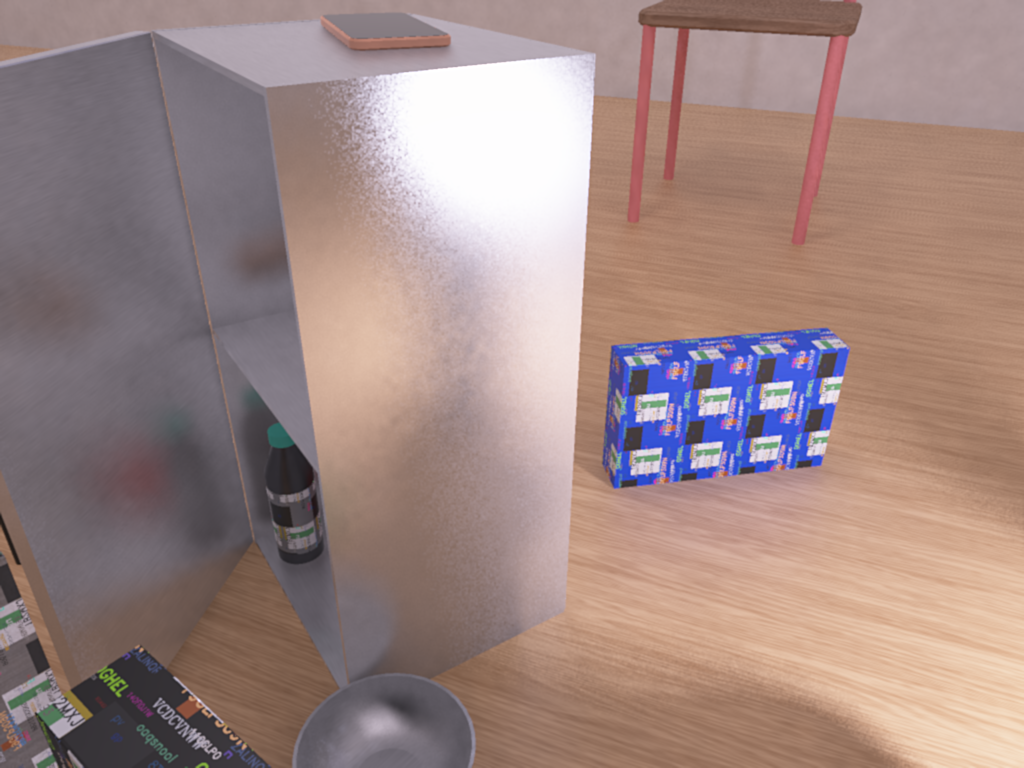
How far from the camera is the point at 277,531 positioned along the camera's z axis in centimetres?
90.6

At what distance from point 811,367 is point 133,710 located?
84.5 centimetres

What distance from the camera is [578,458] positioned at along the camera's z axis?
43.77 inches

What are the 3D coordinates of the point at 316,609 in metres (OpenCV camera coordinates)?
(-0.207, 0.239, 0.863)

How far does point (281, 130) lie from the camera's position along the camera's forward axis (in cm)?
48.8

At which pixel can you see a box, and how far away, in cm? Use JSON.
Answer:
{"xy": [720, 405], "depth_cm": 101.7}

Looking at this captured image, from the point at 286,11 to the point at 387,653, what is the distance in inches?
138.10

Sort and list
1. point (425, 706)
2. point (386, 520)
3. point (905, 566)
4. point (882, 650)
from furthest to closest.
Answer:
1. point (905, 566)
2. point (882, 650)
3. point (425, 706)
4. point (386, 520)

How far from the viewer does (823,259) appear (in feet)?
5.726

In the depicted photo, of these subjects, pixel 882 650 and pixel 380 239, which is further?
pixel 882 650

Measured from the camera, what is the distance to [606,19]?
3.087 m

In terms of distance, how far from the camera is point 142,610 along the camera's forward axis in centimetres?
74.9

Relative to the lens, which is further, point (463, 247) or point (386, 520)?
point (386, 520)

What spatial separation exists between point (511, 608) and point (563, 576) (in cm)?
6.5

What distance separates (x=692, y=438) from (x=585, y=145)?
20.31 inches

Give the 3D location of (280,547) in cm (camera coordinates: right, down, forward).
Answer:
(-26.1, 18.4, 91.7)

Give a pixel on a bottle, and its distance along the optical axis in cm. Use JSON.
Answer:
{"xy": [292, 499], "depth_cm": 87.6}

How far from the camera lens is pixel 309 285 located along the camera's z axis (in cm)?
54.2

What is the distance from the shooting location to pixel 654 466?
1047 mm
